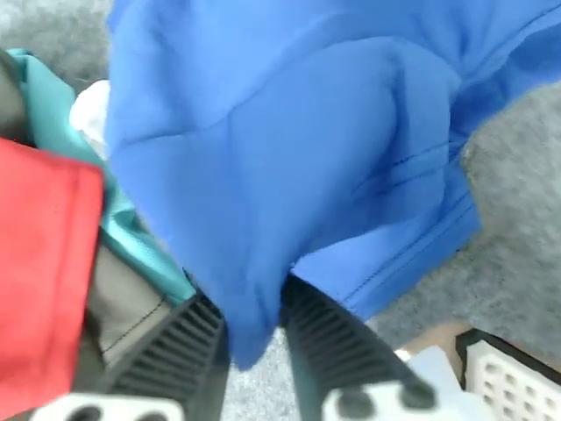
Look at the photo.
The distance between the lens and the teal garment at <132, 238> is 18.9 cm.
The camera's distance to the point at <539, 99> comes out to 19.2 cm.
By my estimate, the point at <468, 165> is 20.3 cm from the camera.
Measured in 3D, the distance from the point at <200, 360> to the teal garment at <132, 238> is 11.2 cm.
